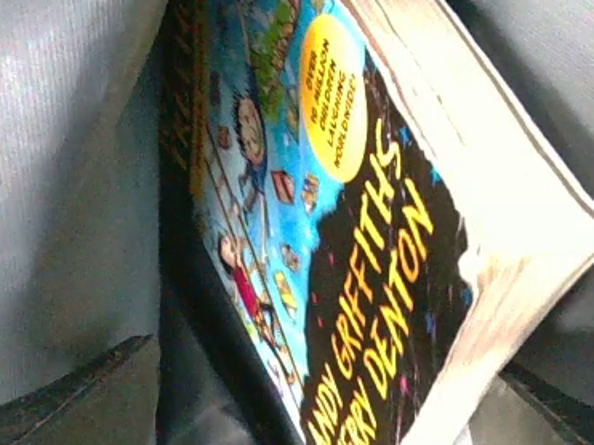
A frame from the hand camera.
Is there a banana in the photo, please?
No, there is no banana to be seen in the photo.
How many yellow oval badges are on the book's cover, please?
There is one yellow oval badge on the cover.
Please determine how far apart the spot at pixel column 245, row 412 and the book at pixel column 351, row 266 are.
13.0 cm
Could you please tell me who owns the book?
I'm sorry, but the photo can't show who owns the book.
